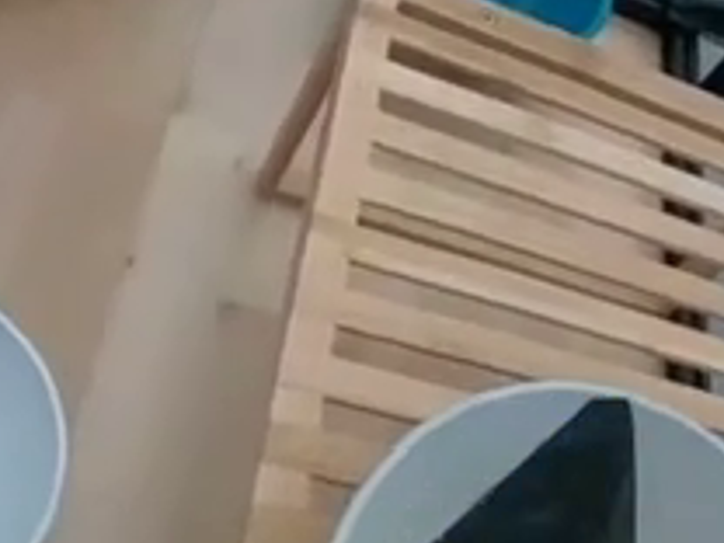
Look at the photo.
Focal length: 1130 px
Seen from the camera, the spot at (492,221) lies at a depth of 43.2 centimetres.
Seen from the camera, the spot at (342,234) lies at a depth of 41.1 centimetres.
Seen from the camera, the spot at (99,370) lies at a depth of 53.8 centimetres.
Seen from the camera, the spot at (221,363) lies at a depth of 55.8 centimetres.
